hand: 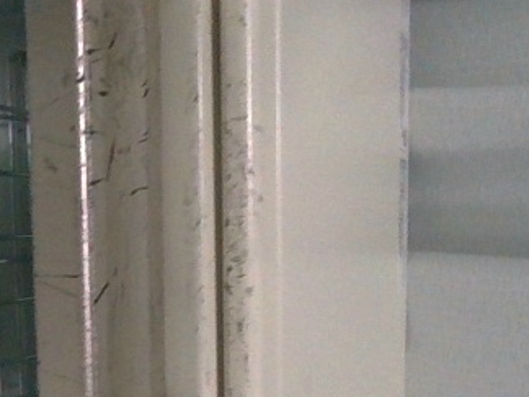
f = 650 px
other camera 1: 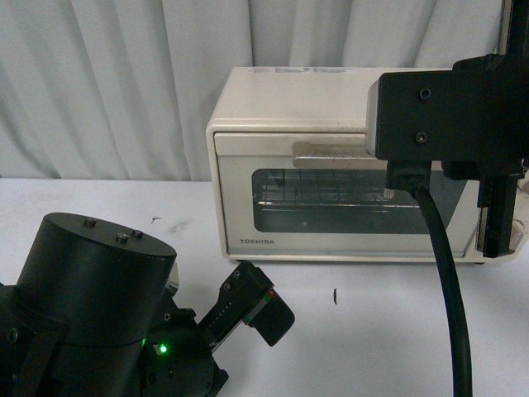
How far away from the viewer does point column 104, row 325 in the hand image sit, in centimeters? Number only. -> 10.2
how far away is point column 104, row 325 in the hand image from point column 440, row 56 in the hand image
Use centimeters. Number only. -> 25.5
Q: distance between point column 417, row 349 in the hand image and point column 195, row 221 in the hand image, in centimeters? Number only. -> 21.0
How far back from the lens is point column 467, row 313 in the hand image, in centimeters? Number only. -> 29.4
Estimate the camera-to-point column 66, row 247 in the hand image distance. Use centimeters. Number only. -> 9.9
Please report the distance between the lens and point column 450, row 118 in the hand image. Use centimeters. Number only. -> 30.2
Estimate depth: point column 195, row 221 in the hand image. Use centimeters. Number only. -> 12.1
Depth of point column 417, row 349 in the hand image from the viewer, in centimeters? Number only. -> 30.2
